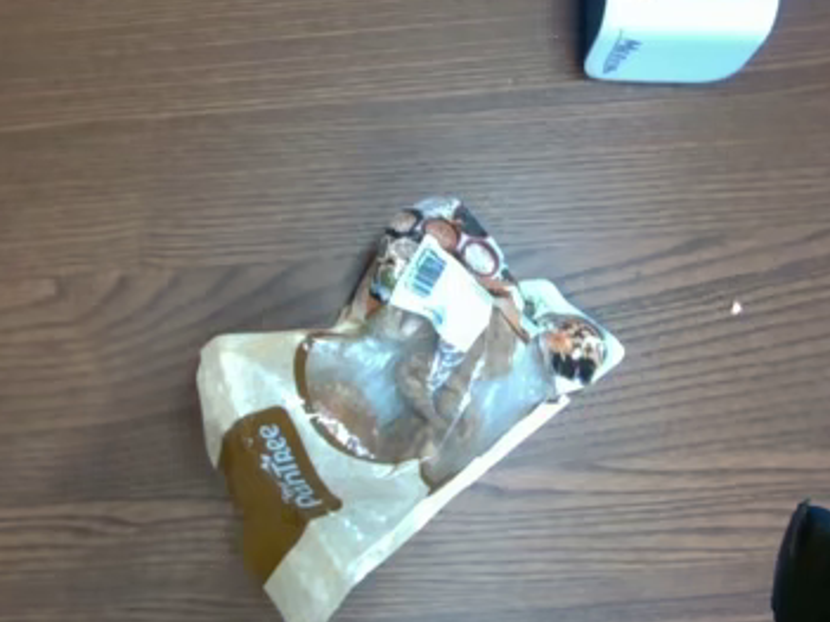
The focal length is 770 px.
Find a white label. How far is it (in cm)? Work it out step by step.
Pixel: (438, 292)
Opposite edges: (407, 267), (485, 324)
Span in the image = √((485 - 407)² + (324 - 267)²) = 97 px
Real span ≈ 4.8 cm
Distance from the camera = focal length · real span / span in the image = 770 · 4.8 / 97 = 38.1 cm
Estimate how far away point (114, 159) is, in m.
0.438
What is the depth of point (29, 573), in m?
0.406
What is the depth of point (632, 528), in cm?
41.0
